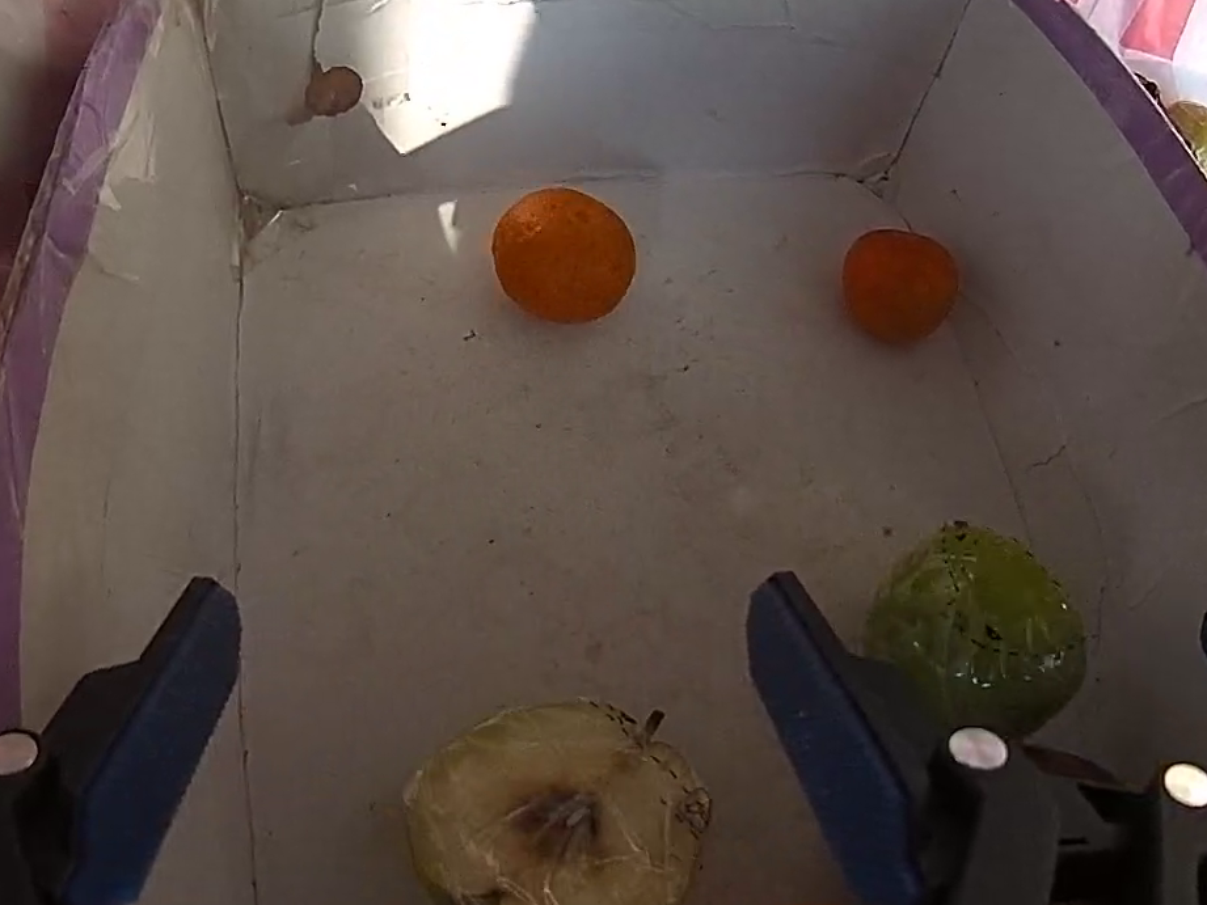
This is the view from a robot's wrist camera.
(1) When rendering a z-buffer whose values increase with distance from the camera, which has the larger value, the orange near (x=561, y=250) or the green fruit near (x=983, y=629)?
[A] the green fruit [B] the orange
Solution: B
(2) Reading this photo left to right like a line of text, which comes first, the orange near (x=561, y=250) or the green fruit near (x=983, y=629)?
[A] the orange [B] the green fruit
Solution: A
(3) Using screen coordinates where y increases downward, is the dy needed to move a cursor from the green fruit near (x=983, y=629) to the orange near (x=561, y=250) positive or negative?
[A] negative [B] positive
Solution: A
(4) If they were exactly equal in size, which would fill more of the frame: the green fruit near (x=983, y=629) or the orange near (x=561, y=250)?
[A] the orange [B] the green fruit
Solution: B
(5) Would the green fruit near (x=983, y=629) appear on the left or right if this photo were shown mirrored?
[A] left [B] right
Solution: A
